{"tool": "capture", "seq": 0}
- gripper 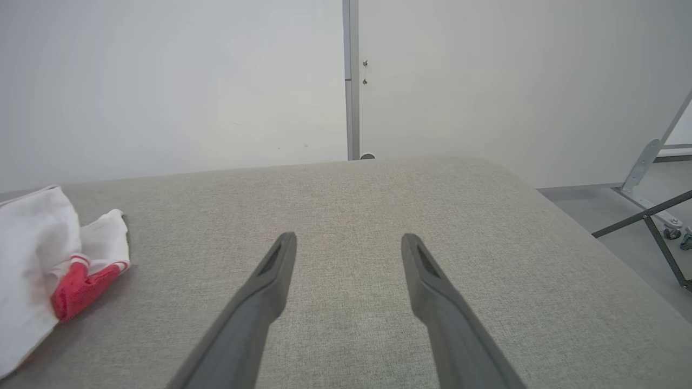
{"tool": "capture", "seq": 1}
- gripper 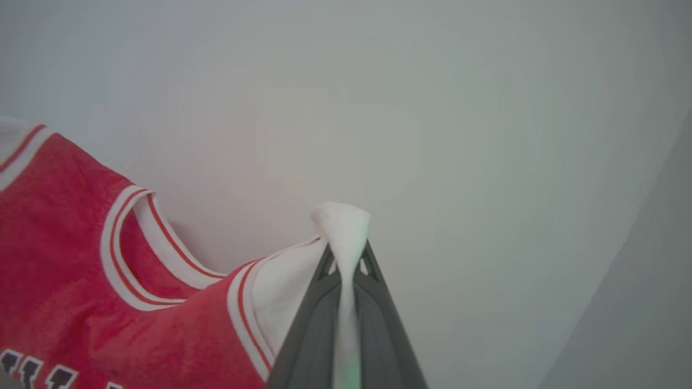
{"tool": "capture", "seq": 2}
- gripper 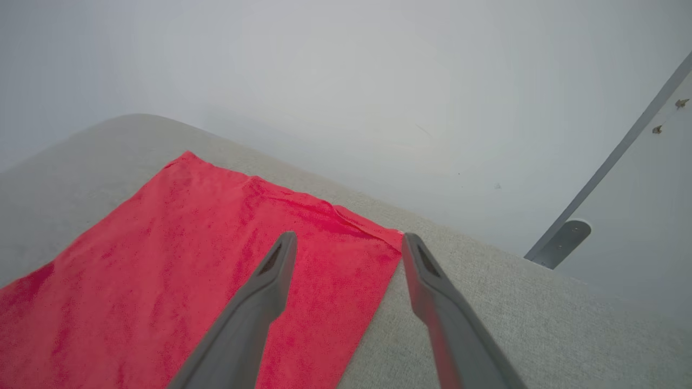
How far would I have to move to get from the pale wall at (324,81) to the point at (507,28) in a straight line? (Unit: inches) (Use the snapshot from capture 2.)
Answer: 11 inches
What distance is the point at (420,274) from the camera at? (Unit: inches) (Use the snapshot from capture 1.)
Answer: 9 inches
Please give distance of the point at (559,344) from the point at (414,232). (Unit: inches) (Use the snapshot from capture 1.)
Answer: 6 inches
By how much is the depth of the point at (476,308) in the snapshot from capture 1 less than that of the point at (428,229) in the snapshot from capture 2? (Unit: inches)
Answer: 4 inches
